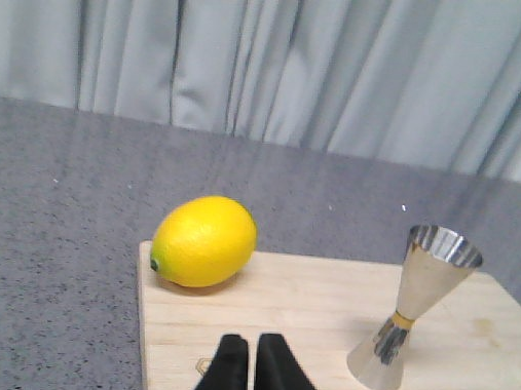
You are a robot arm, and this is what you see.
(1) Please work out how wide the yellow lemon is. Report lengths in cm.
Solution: Around 7.6 cm.
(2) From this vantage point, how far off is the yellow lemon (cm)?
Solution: Around 35.8 cm.
